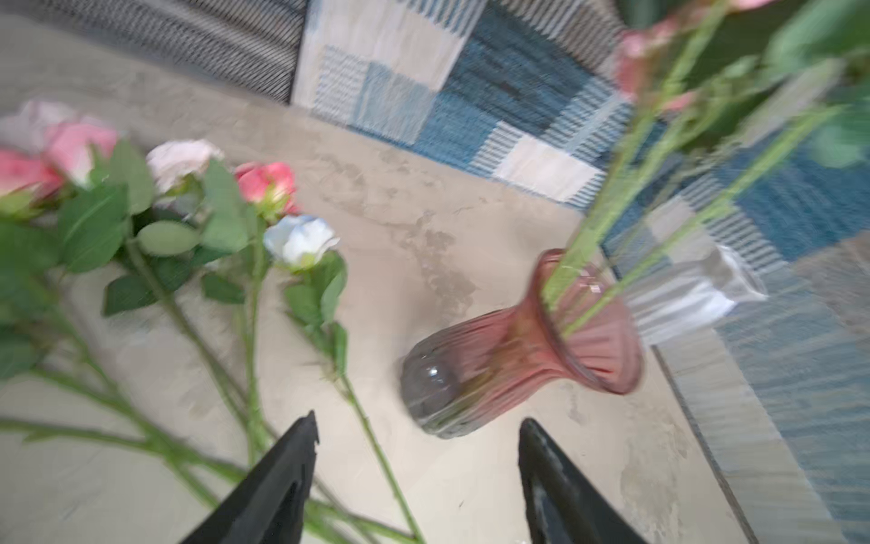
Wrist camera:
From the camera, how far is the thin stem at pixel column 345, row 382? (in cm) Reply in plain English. The thin stem at pixel column 345, row 382 sits about 31.9 cm away.
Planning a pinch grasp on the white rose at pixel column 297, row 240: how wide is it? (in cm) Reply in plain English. The white rose at pixel column 297, row 240: about 6.3 cm.
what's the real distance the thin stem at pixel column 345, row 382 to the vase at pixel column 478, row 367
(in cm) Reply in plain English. About 14.3 cm apart.
